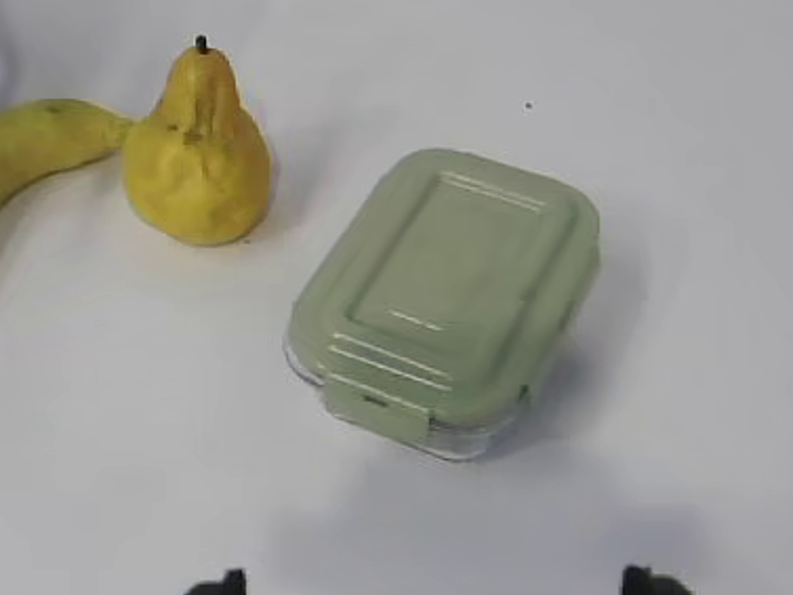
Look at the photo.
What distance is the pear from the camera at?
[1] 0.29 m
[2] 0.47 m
2

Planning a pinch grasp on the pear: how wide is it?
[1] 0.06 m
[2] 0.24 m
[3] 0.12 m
1

